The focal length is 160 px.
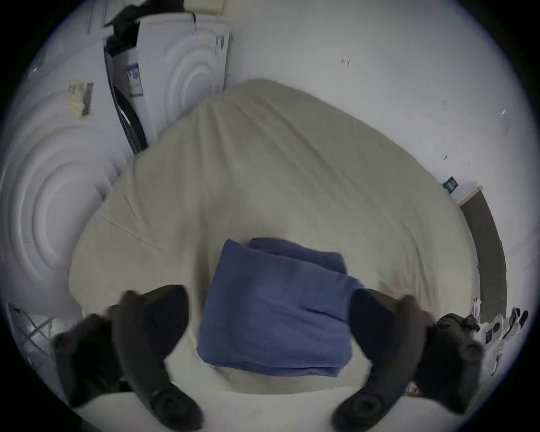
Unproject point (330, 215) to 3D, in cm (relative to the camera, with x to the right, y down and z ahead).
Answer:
(12.0, -0.2, 30.5)

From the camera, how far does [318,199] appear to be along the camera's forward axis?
31.7cm

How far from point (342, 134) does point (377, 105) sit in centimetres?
49.6

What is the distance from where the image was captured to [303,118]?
48.2cm

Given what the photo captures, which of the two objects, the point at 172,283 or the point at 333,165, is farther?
the point at 333,165

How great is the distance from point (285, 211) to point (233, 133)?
24.6cm

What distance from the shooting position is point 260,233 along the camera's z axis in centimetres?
25.6

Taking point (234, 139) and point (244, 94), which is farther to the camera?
point (244, 94)

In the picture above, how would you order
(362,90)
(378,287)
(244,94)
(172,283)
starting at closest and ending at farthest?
(172,283) → (378,287) → (244,94) → (362,90)

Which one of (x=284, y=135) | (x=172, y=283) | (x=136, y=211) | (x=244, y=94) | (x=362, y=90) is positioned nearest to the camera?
(x=172, y=283)

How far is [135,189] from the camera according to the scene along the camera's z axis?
0.784ft

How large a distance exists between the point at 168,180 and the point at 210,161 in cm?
9.5

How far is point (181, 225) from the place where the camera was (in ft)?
0.757

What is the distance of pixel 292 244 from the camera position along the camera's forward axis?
24.9 cm

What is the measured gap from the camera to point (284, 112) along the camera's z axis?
47.2cm

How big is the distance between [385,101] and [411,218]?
718 millimetres

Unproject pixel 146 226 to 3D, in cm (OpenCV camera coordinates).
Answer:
(-20.9, 1.7, 21.7)

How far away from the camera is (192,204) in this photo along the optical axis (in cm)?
25.2

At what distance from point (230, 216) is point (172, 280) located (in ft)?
0.452

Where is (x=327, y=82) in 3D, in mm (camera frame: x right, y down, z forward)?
(313, -732, 630)

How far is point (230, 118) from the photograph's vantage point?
39.2 centimetres

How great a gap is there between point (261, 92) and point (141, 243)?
2.218ft

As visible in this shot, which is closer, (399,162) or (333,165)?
(333,165)
